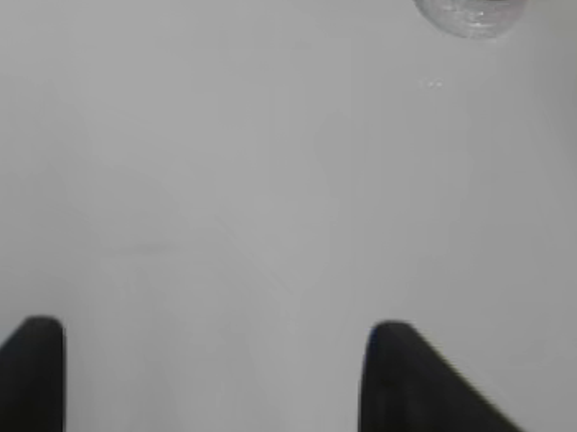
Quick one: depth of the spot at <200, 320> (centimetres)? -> 36.5
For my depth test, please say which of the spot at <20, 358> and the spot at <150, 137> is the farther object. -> spot at <150, 137>
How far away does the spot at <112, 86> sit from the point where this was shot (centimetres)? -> 44.9
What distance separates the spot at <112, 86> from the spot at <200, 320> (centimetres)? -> 15.8
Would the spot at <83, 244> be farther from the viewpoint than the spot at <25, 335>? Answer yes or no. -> yes
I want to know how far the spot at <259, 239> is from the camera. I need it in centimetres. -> 39.4
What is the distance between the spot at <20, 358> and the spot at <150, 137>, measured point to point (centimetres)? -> 33.5
